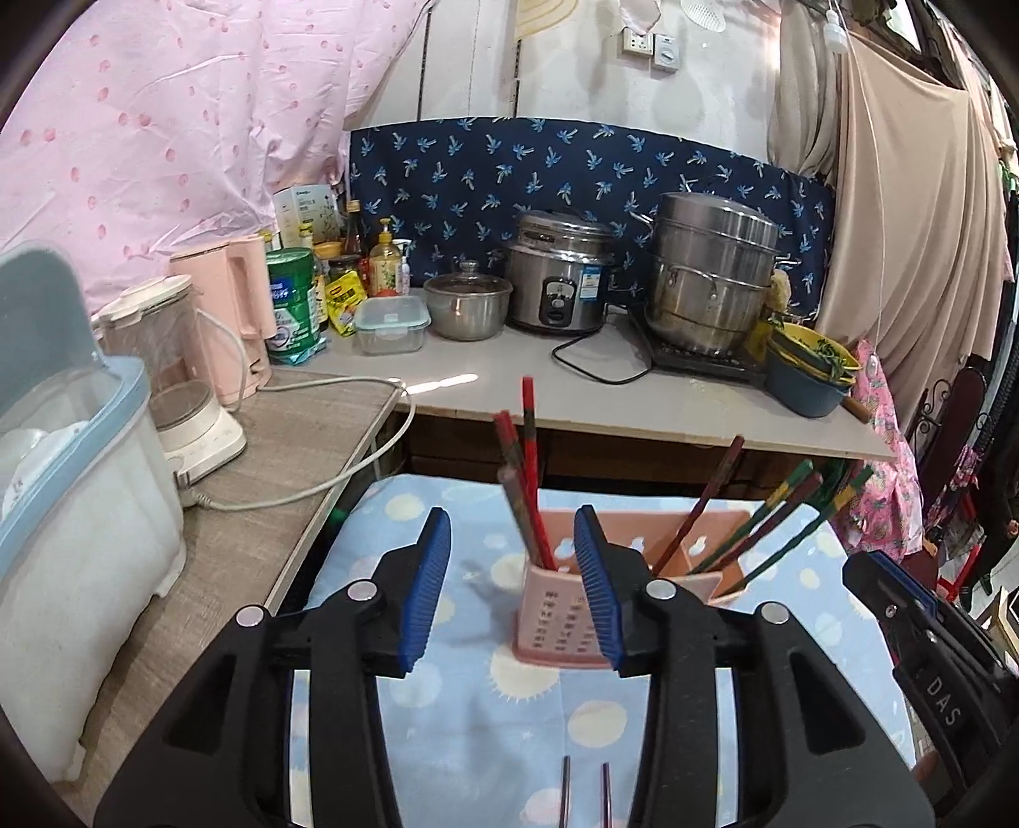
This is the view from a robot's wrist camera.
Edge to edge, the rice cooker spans 22.9 cm.
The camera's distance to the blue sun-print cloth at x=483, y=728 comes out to 24.3 cm.
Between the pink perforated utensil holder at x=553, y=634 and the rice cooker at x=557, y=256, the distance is 69.2 cm.
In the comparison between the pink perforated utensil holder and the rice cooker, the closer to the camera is the pink perforated utensil holder.
